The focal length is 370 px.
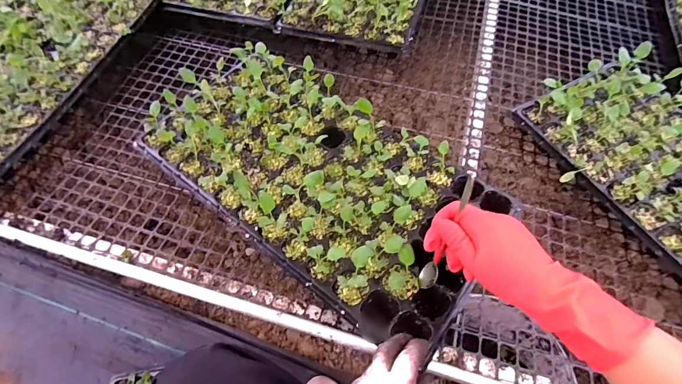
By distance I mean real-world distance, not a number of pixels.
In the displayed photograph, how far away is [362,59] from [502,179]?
62.6cm

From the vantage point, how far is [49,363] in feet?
2.550

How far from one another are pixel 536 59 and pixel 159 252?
29.71 inches

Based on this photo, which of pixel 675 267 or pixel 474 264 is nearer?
pixel 474 264

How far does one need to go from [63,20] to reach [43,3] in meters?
0.063

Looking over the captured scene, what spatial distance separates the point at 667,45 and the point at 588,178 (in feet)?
1.474

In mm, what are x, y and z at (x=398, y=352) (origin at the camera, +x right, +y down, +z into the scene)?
(57, 159, 362)

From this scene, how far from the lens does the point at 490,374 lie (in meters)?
0.432

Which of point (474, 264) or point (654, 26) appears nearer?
point (474, 264)

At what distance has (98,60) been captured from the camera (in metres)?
0.668

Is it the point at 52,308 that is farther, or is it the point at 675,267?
the point at 52,308

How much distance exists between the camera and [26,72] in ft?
1.965

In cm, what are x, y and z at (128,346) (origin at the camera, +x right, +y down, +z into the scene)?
(-46.1, 33.5, 79.1)

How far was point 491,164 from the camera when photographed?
1041 mm

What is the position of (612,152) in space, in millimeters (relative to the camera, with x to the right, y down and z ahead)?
(414, -60, 556)

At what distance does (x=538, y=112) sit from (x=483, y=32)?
10.16 inches

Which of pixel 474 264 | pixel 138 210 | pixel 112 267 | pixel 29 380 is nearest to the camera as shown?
pixel 474 264

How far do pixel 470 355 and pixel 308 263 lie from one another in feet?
0.740

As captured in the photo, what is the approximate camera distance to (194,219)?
0.541 metres

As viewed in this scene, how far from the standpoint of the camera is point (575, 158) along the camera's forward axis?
21.71 inches

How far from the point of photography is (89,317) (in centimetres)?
82.3

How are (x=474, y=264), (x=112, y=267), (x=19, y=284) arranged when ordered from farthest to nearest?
1. (x=19, y=284)
2. (x=112, y=267)
3. (x=474, y=264)

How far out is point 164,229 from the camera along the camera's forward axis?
1.742ft
